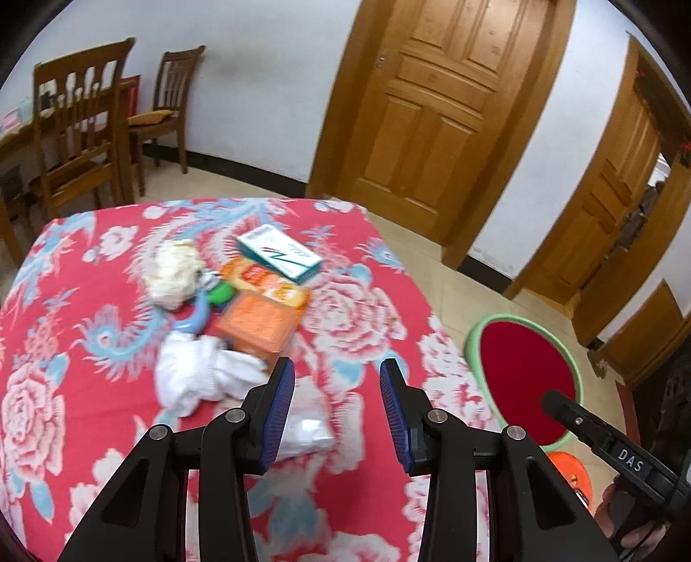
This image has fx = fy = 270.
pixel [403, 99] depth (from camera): 112.8 cm
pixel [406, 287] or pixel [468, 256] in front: pixel [406, 287]
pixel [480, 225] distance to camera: 122.4 cm
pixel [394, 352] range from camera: 25.5 cm
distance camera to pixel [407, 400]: 8.9 cm
